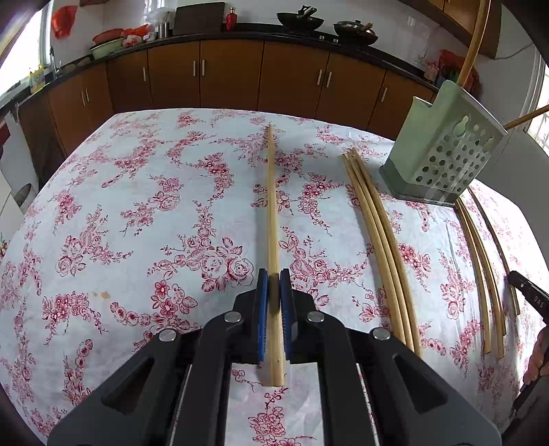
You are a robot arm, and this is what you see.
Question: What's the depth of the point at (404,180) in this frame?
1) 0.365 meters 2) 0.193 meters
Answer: 2)

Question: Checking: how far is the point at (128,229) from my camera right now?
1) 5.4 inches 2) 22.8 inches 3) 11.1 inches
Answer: 1)

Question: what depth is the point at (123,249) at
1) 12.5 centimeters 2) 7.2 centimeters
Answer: 1)

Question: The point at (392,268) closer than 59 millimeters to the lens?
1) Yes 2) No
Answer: 2)

